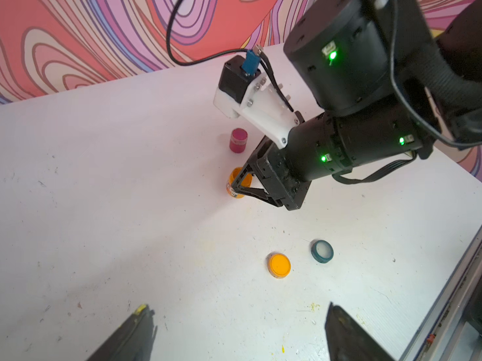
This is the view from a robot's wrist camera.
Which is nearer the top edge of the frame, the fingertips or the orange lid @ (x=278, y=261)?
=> The orange lid @ (x=278, y=261)
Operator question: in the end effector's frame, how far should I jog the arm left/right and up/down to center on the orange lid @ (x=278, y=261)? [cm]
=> Right: 6.3 centimeters / down: 15.0 centimeters
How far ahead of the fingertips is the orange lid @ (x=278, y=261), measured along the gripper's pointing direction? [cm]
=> 19.2 centimeters
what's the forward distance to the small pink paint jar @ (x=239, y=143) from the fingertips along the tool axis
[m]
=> 0.365 meters
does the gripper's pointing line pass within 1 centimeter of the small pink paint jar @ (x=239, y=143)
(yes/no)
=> No
